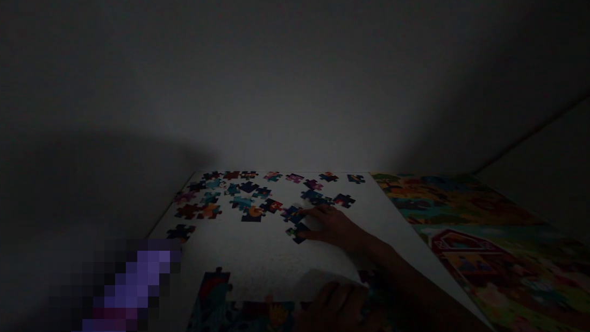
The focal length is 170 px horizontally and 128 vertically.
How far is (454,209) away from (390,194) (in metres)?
0.145

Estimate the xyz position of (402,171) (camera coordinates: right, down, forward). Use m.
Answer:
(0.346, 0.025, 0.595)

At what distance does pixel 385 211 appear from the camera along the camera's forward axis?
1.448ft

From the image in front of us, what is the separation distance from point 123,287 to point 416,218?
594 millimetres

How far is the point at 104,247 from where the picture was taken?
0.895 ft

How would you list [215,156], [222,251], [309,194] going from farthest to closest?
[215,156], [309,194], [222,251]

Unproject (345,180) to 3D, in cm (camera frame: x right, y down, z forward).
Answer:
(15.1, 6.2, 54.0)

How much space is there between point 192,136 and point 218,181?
0.721ft

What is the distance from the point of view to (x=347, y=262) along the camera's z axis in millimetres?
315

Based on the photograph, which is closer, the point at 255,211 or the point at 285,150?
the point at 255,211

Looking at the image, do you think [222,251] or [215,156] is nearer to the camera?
[222,251]

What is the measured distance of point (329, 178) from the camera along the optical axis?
546 millimetres

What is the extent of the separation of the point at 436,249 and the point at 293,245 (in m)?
0.279

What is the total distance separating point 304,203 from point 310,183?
0.100 meters

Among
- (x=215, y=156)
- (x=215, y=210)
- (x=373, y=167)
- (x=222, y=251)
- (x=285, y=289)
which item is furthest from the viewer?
(x=373, y=167)

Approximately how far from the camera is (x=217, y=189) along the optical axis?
1.480ft

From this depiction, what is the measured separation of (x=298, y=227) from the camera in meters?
0.366

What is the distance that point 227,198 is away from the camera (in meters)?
0.425

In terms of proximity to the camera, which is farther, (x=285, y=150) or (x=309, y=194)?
(x=285, y=150)

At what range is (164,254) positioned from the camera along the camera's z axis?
0.876ft

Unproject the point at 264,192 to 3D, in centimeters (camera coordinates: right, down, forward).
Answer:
(-8.8, 9.8, 46.0)

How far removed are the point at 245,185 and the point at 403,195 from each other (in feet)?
1.458

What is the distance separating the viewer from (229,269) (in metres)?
0.276
